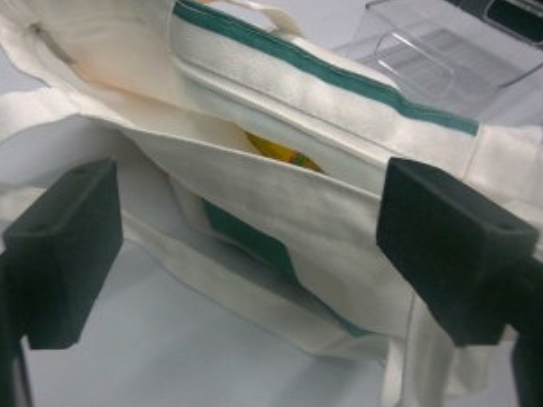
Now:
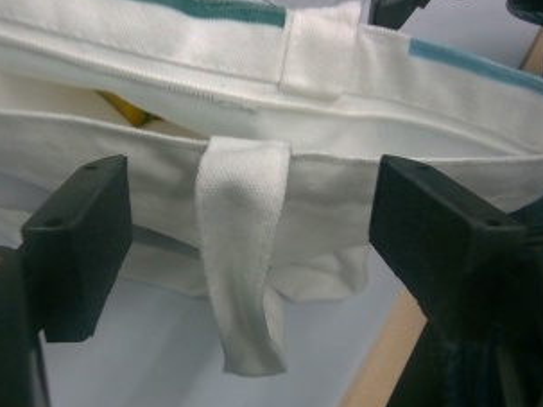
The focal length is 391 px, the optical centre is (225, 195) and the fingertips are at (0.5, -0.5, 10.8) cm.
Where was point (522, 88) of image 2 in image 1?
out of view
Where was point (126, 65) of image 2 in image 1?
[347, 142]
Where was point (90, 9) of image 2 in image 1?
[327, 97]
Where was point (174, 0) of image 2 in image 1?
[393, 102]
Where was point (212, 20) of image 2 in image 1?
[418, 121]
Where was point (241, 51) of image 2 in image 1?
[438, 148]
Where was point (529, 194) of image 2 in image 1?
out of view
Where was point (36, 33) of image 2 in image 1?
[281, 106]
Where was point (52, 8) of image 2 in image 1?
[299, 90]
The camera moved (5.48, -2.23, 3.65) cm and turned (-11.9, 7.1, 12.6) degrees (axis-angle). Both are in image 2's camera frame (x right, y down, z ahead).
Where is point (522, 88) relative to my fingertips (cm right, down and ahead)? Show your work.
In image 1: out of view, so can't triangulate
Depth ≈ 14.3 cm
Right of the camera ≈ 11.0 cm
Down from the camera ≈ -4.0 cm
From the fingertips = (right, down, depth) - fingertips = (11.0, -4.0, 14.3) - (0.5, -0.5, 10.8) = (10.5, -3.5, 3.5) cm
Between the fingers? no
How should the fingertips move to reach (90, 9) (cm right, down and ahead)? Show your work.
In image 1: (327, 97)
Lens distortion: small
Without the rotation = (327, 97) rotated by (11.9, -7.1, -12.6) degrees = (249, -8)
Shift in x = 249 - 90 = 159 px
Pixels from centre = 249 - 225 = 24 px
Depth = (focal length * move right - pixels from centre * move ahead) / shift = (391 * 5.48 - 24 * 3.65) / 159 = (2142.68 - 87.6) / 159 = 2055.08 / 159 = 12.9 cm
Right of the camera = (x - centre x) * depth / focal length = (90 - 225) * 12.9 / 391 = -4.5 cm
Down from the camera = (y - centre y) * depth / focal length = (9 - 195) * 12.9 / 391 = -6.1 cm
From the fingertips = (right, down, depth) - fingertips = (-4.5, -6.1, 12.9) - (0.5, -0.5, 10.8) = (-5.0, -5.6, 2.1) cm
Between the fingers? no
